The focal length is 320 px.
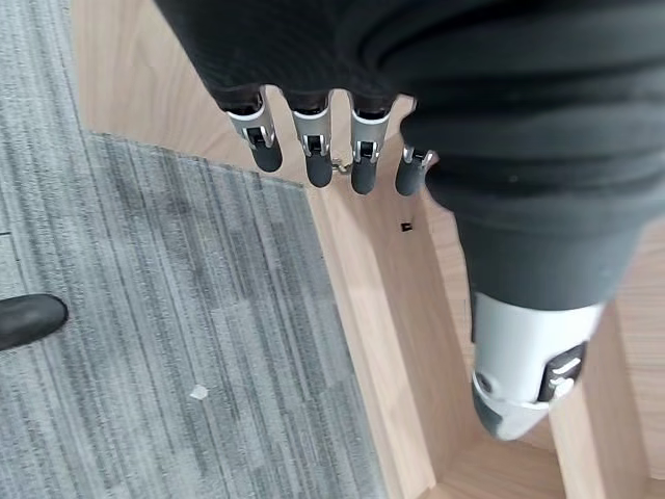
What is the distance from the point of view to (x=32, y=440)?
0.450 metres

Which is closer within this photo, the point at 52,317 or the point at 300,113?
the point at 300,113

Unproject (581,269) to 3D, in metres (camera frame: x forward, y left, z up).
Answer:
(0.062, -0.045, -0.001)

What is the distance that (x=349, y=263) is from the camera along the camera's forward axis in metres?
0.751

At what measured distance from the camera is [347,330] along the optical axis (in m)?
0.765

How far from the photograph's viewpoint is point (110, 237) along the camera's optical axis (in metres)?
0.541

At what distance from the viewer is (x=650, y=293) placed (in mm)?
619

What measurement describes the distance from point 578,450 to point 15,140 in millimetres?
953

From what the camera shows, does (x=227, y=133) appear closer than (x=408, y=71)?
No

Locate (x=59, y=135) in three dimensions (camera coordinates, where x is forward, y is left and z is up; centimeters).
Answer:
(51.7, 45.0, 21.0)

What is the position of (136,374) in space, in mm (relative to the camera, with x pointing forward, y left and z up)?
(535, 336, -177)

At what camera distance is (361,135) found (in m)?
0.147

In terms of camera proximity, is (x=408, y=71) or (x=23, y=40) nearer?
(x=408, y=71)

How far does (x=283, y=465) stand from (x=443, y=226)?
67.5cm

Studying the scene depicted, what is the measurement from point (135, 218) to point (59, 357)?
0.241 meters

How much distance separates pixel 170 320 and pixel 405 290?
539 mm

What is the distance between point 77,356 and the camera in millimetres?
494

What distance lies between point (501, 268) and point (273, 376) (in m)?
0.672

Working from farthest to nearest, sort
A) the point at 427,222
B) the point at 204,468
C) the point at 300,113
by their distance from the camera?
the point at 427,222, the point at 204,468, the point at 300,113

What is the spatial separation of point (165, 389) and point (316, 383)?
306mm

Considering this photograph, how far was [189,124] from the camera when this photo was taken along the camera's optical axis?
503 millimetres

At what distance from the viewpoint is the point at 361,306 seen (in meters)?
0.755

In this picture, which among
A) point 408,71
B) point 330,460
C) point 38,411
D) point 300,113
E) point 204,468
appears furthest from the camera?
point 330,460
